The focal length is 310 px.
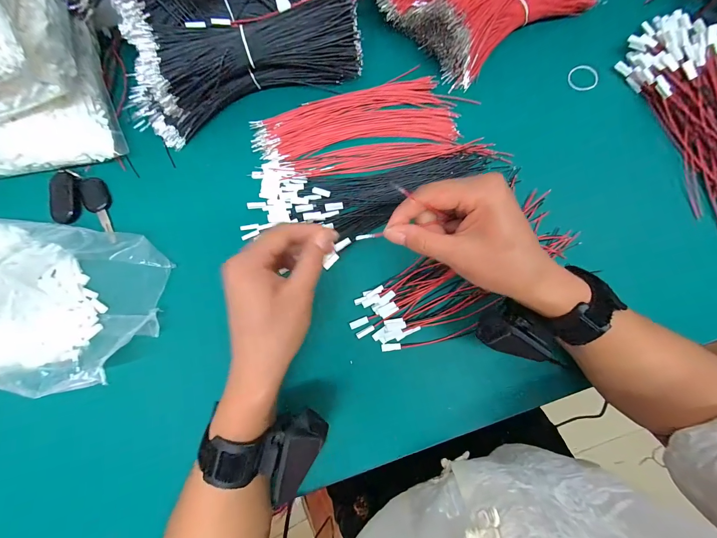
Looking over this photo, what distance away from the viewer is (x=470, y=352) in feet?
1.032

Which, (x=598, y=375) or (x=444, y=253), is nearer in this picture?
(x=444, y=253)

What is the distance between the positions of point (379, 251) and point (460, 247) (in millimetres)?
123

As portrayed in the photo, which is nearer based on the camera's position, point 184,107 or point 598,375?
point 598,375

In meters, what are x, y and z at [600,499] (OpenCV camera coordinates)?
(0.157, 0.150, 0.200)

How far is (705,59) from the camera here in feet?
1.083

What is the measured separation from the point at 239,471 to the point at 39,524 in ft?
2.918

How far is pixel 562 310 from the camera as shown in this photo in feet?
0.733

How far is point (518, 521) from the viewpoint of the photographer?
200 millimetres

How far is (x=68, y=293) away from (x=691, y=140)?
0.691 metres

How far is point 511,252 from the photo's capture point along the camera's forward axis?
0.209 meters

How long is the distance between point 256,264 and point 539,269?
198 mm

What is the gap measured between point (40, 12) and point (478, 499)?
570 millimetres

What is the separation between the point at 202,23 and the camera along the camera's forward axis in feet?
1.080

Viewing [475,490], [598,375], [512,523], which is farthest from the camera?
[598,375]

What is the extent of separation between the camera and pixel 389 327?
1.017 ft

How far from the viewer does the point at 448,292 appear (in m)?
0.322

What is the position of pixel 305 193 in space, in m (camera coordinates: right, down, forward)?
(-0.059, -0.085, 0.344)

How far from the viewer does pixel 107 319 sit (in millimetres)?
317

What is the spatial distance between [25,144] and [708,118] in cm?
73.3

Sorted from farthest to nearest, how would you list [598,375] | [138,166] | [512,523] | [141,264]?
[138,166] > [141,264] > [598,375] > [512,523]

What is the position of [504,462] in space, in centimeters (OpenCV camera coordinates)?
(13.0, 17.1, 27.3)

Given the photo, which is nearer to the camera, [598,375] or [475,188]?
[475,188]
